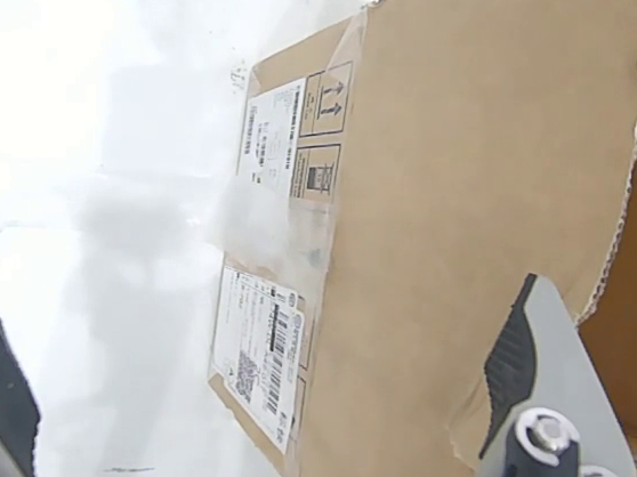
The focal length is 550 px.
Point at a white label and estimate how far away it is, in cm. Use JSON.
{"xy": [274, 116], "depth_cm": 33.3}
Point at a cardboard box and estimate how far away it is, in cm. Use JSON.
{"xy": [411, 121], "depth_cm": 21.3}
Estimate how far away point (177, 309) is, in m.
0.401
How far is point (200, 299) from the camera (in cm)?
40.6
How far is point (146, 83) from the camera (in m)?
0.368
